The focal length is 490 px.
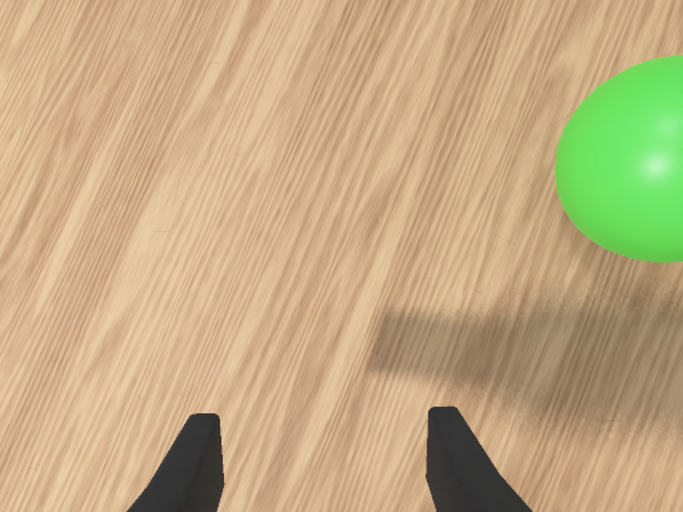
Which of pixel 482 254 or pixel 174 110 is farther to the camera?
pixel 174 110

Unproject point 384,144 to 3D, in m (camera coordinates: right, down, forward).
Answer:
(0.019, -0.048, 0.213)

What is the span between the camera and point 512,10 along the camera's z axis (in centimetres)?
21.2

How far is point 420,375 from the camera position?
19.8 centimetres

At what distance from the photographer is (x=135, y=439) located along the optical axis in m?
0.212

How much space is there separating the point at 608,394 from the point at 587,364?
0.042 feet

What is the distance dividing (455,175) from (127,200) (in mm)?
150

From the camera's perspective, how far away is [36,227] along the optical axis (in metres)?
0.233

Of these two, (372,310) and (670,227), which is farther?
(372,310)

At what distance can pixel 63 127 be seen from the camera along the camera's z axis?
0.238 meters

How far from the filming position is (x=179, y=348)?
214 mm

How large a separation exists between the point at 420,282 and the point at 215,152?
4.33 inches

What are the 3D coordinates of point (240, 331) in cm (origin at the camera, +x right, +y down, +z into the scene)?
(-4.3, 3.3, 21.1)

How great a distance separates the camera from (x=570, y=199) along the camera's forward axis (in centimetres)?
16.3

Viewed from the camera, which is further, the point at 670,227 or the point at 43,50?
the point at 43,50

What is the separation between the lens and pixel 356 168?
0.213 meters

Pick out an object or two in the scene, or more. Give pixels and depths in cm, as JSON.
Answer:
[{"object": "ball", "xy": [627, 163], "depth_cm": 14.1}]

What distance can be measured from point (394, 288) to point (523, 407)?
6.8cm
